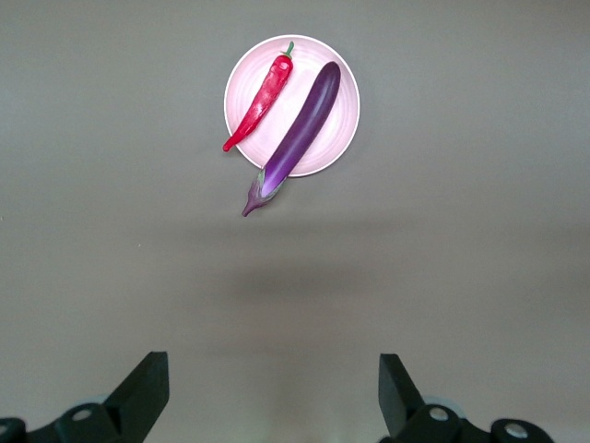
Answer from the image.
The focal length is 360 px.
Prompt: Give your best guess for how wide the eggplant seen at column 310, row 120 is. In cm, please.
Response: 3.6 cm

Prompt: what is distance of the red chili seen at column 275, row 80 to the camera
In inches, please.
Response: 20.1 in

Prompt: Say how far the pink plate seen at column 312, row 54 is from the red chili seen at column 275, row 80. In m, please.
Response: 0.065 m

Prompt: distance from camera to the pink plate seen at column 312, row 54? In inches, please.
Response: 20.2 in

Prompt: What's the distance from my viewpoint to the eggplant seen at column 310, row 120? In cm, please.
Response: 50.4 cm

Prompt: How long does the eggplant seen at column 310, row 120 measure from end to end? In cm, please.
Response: 23.3 cm

